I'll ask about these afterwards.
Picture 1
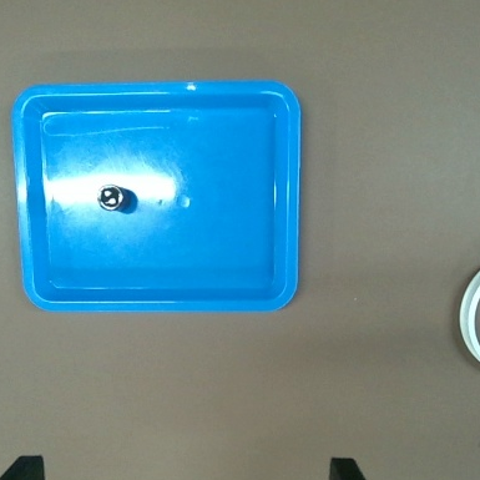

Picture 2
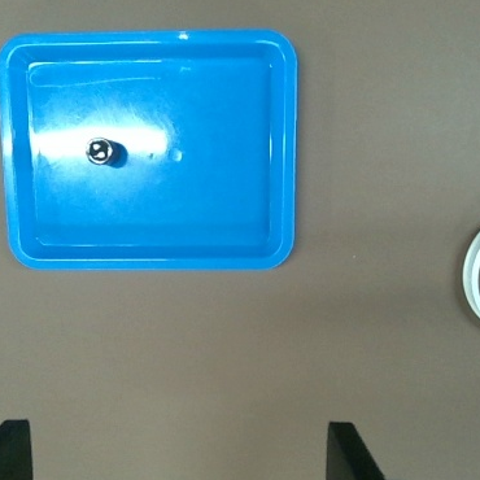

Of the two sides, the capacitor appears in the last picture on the left.
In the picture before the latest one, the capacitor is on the left.
